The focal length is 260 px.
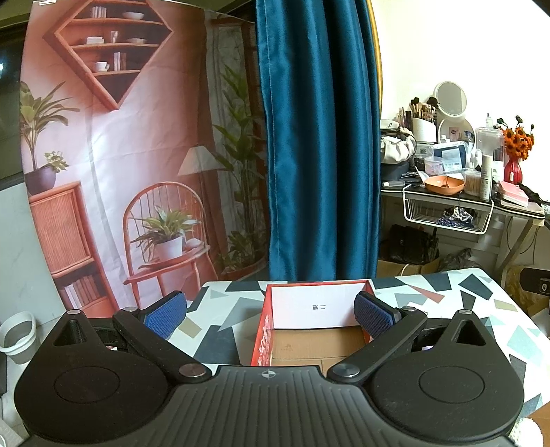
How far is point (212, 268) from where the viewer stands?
1.294 meters

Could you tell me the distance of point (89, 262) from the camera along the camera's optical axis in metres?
0.793

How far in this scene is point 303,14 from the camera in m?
0.526

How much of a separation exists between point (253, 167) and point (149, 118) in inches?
26.26

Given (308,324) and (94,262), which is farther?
(94,262)

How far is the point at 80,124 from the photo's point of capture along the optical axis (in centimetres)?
69.8

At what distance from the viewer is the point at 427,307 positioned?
60.6 centimetres

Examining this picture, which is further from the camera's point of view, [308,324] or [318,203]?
[318,203]

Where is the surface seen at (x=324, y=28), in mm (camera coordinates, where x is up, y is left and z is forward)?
(541, -139, 562)

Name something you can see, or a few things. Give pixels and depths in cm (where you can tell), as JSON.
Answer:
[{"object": "printed backdrop", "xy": [117, 153], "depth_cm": 84.0}, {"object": "white bin", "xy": [16, 338]}, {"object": "patterned table", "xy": [225, 310], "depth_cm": 68.5}, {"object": "red cardboard box", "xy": [262, 331], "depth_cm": 43.7}]

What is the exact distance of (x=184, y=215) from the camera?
3.695 feet

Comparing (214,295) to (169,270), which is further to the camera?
(169,270)

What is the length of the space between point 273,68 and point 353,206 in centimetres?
46.5

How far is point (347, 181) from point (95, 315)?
105.2 cm

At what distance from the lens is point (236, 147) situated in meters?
1.323

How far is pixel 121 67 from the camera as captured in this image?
0.764 m

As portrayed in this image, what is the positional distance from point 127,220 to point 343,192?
80.6cm

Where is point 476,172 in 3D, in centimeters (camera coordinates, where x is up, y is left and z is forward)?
(19.5, -74.8, 74.0)
